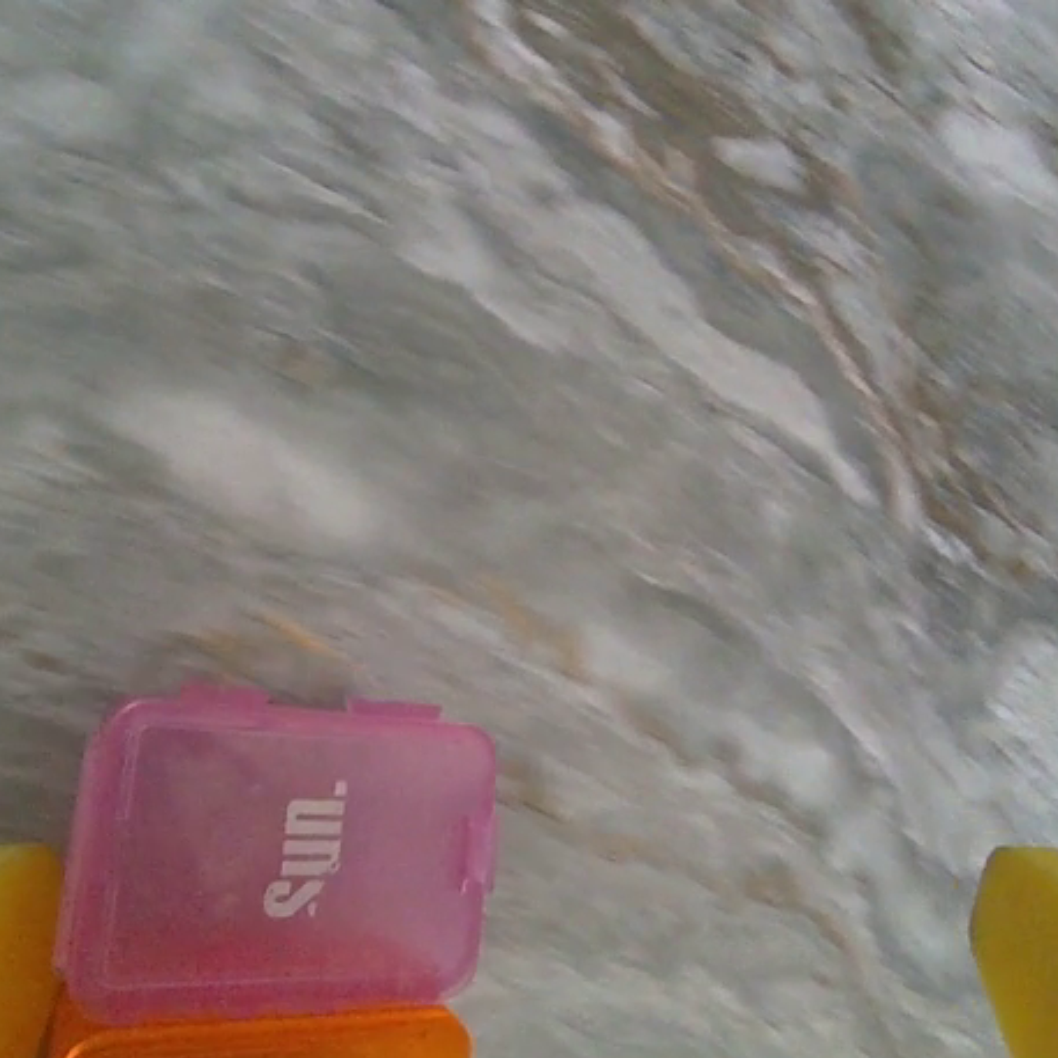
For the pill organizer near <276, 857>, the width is 1.1 inches.
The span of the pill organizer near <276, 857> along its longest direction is 1.6 inches.
